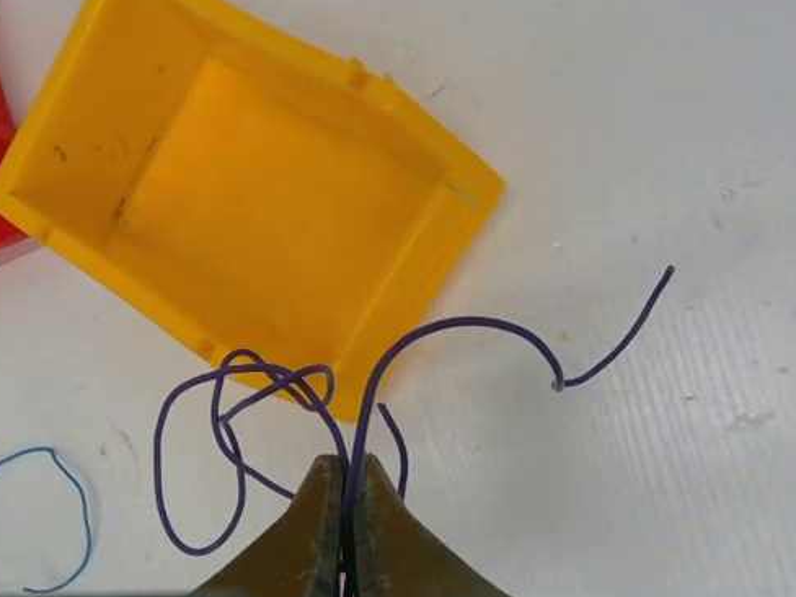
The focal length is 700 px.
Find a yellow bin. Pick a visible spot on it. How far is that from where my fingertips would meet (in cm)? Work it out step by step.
Where the fingertips would meet: at (339, 460), depth ≈ 14.9 cm
Yellow bin: at (230, 172), depth ≈ 34.8 cm
Forward = object depth − fingertip depth = 34.8 − 14.9 = 19.9 cm
Right of the fingertips ≈ -5.6 cm
Down from the fingertips ≈ -11.9 cm
Distance = √(forward² + right² + down²) = √(19.9² + (-5.6)² + (-11.9)²) = 23.9 cm
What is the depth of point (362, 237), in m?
0.330
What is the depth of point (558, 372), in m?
0.304
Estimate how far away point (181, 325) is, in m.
0.270
